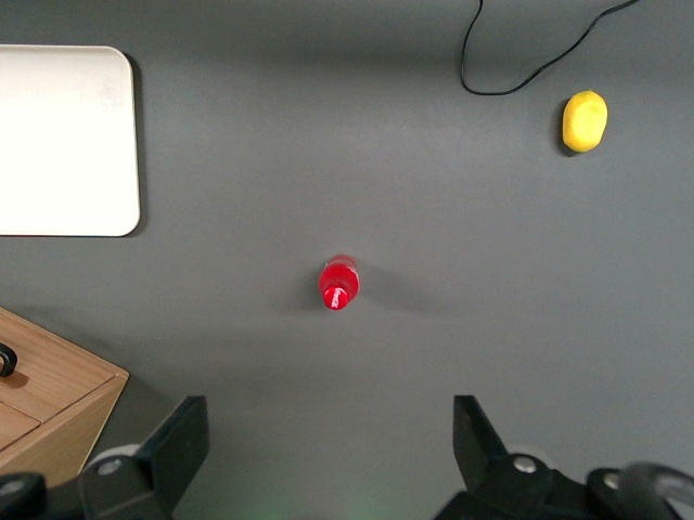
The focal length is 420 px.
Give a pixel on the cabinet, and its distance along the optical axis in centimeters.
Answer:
(54,395), 53.8 centimeters

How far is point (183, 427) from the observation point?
0.124 metres

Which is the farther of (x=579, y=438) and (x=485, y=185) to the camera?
(x=579, y=438)

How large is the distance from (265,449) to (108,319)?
32.3 cm

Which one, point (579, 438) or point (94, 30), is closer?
point (94, 30)

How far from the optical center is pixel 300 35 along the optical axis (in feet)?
1.946

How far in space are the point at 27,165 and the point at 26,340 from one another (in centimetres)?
25.8

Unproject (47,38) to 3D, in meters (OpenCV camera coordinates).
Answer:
(-0.431, -0.314, 0.586)

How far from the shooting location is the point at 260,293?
644mm

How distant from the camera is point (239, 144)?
0.613 meters

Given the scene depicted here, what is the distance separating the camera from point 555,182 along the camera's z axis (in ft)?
2.062

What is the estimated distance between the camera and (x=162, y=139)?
1.997ft

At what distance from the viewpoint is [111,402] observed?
638 millimetres

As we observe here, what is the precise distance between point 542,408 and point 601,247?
0.276 m

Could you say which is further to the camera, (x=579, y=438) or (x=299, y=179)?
(x=579, y=438)

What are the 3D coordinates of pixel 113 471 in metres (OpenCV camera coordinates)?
(-0.057, 0.050, 0.099)

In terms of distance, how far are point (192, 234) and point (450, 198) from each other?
0.393m

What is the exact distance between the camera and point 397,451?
68.4 centimetres
